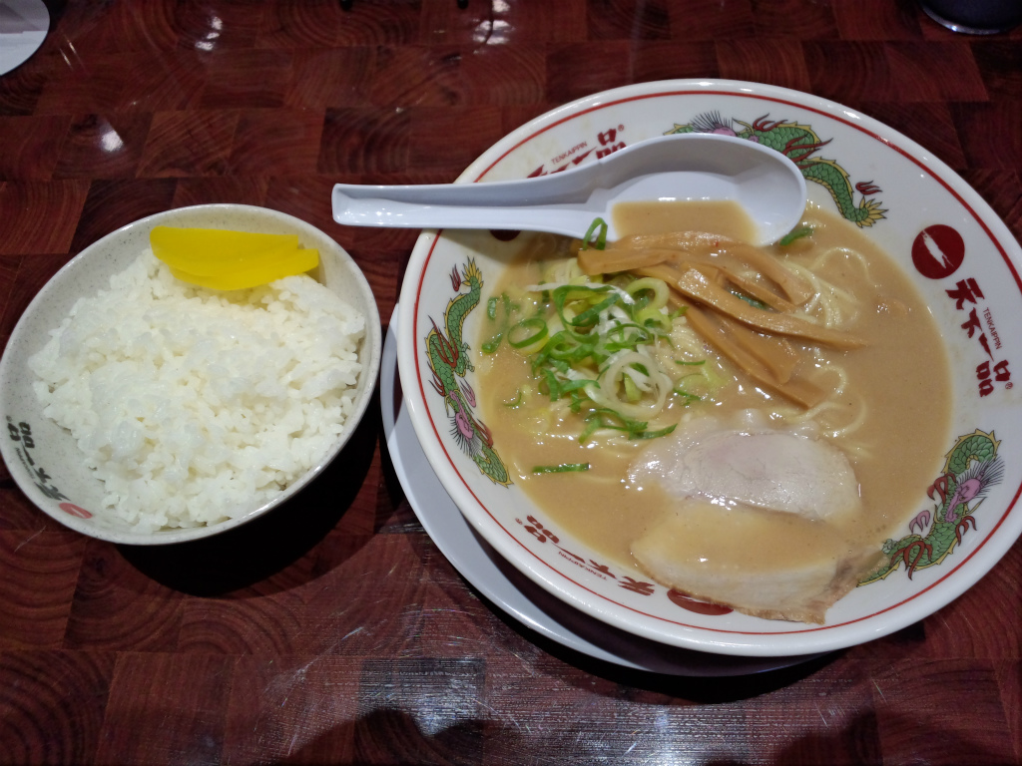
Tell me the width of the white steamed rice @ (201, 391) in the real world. about 11.1 centimeters
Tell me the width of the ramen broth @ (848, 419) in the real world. about 15.3 centimeters
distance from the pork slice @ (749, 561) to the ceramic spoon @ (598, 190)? about 14.1 centimeters
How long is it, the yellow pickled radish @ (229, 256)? about 6.1 centimeters
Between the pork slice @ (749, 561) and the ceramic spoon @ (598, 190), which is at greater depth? the ceramic spoon
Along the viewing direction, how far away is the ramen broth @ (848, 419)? about 25.2 centimeters
